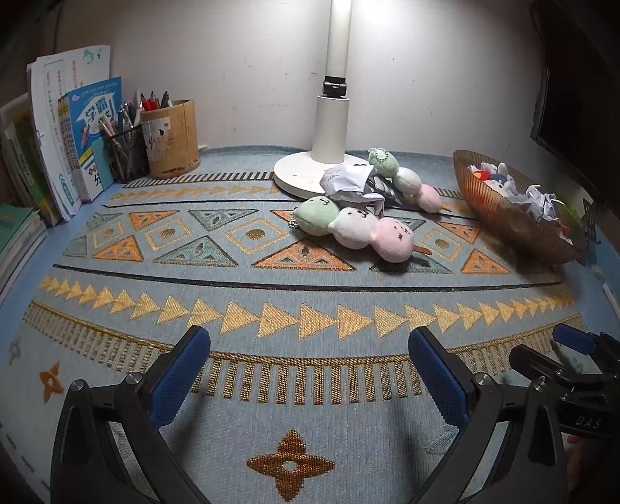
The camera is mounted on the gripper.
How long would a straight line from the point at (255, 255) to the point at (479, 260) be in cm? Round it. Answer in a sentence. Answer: distance from the point at (255, 255) to the point at (479, 260) is roughly 24 cm
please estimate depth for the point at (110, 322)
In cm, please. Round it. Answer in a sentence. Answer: Along the camera's viewing axis, the point at (110, 322) is 14 cm out.
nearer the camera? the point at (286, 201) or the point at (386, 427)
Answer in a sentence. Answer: Of the point at (286, 201) and the point at (386, 427), the camera is closer to the point at (386, 427).
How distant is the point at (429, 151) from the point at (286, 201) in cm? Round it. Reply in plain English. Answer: Straight-line distance, the point at (286, 201) to the point at (429, 151): 30 cm.
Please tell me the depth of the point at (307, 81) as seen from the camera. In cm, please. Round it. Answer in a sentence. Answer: Relative to the camera, the point at (307, 81) sits at a depth of 31 cm.
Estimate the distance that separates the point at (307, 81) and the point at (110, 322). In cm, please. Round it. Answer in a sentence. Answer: Measured in 3D, the distance from the point at (307, 81) to the point at (110, 322) is 41 cm.
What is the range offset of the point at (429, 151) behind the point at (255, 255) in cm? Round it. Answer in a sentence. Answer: Compared with the point at (255, 255), the point at (429, 151) is farther from the lens by 17 cm.
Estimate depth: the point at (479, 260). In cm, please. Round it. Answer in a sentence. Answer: The distance between the lens and the point at (479, 260) is 22 cm.
